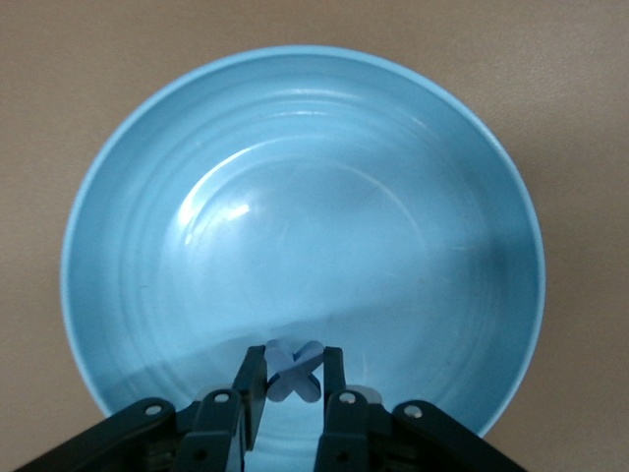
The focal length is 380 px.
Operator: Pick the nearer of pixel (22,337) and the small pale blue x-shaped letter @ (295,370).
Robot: small pale blue x-shaped letter @ (295,370)
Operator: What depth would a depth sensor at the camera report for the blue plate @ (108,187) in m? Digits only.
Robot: 0.155
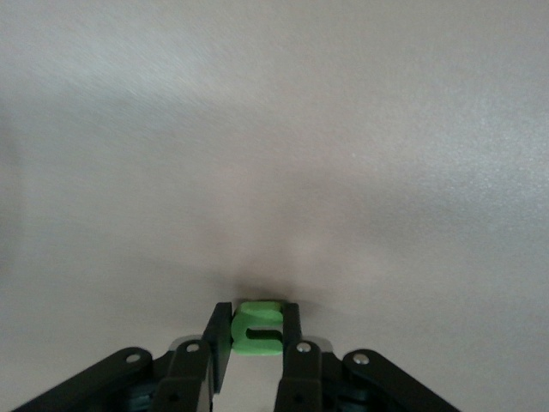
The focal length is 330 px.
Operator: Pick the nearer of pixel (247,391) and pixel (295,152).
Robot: pixel (295,152)
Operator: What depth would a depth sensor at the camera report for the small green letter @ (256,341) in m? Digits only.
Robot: 0.154
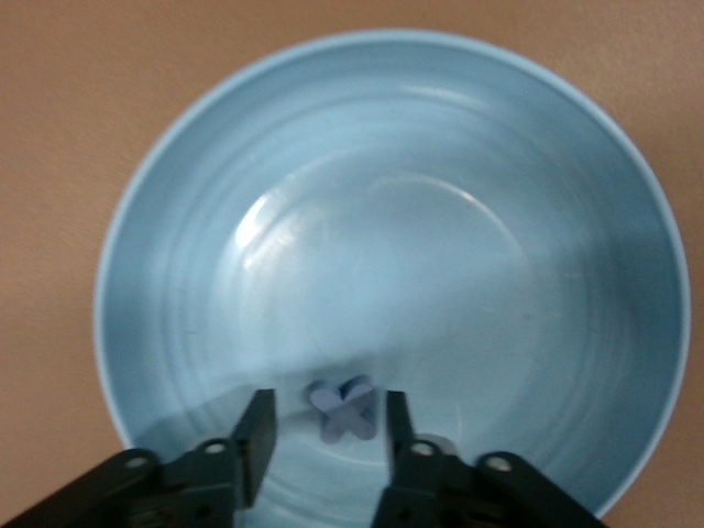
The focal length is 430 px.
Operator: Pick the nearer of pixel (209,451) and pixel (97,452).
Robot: pixel (209,451)
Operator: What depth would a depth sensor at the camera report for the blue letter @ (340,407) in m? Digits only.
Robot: 0.165
